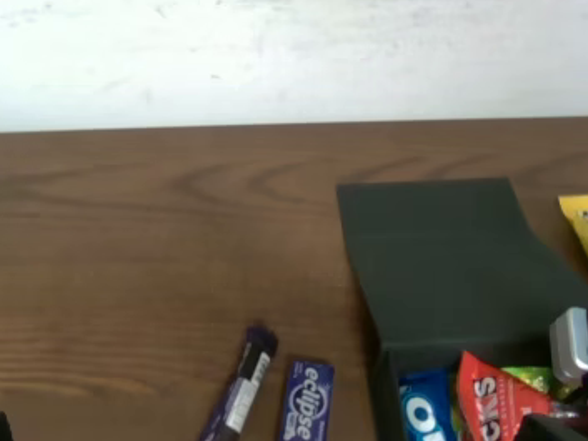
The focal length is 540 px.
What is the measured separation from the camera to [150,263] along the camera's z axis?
0.556m

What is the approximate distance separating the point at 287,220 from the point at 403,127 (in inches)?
8.34

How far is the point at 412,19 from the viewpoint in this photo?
641 millimetres

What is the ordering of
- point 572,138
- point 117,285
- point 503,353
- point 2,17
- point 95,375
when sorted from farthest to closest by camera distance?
point 572,138 > point 2,17 > point 117,285 > point 95,375 > point 503,353

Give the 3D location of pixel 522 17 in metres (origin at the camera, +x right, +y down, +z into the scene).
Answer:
(0.261, -0.233, 0.652)

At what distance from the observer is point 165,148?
26.22 inches

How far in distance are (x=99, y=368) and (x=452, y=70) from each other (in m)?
0.535

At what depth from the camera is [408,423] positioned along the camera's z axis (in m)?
0.424

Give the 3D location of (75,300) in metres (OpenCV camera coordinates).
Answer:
(-0.219, 0.080, 0.525)

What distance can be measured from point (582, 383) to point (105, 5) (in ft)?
1.895

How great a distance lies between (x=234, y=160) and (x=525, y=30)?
0.375 m

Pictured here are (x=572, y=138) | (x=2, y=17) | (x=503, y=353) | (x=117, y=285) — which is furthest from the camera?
(x=572, y=138)

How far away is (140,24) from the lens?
0.619 meters

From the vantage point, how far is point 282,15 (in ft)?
2.054

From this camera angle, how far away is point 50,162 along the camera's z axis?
647mm

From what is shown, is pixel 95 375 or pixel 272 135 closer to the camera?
pixel 95 375

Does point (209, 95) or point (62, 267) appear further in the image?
point (209, 95)

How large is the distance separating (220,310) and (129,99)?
321mm

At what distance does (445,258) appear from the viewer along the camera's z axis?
1.789 feet

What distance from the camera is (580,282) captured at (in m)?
0.503

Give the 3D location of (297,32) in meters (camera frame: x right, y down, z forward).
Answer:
(0.002, -0.217, 0.641)

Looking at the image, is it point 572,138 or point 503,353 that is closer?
point 503,353

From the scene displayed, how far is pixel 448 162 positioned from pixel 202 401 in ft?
1.316
